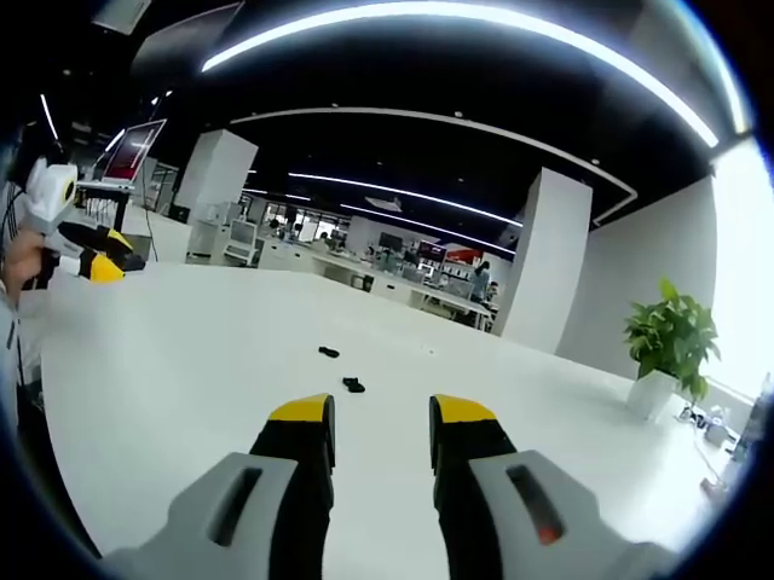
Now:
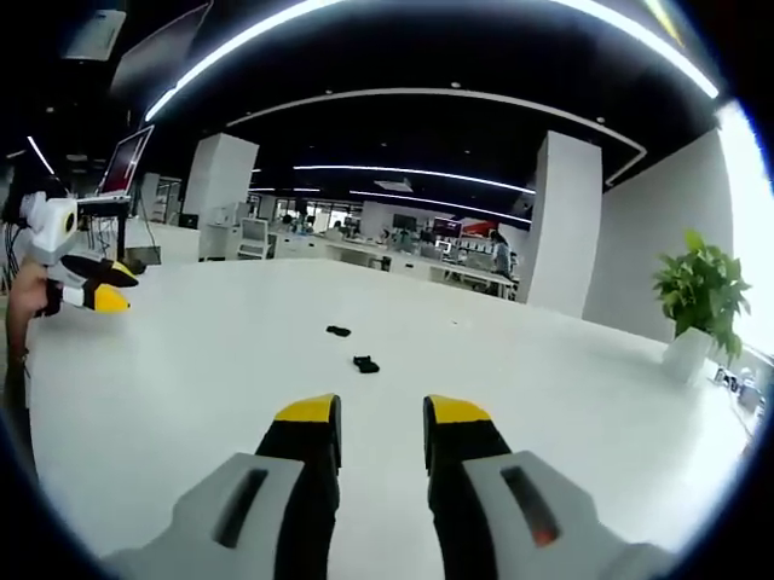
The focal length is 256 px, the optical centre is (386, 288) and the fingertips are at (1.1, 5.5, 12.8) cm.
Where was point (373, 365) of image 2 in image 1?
[360, 386]
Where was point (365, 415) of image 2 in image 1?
[355, 427]
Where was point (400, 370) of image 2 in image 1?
[386, 391]
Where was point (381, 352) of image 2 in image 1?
[367, 374]
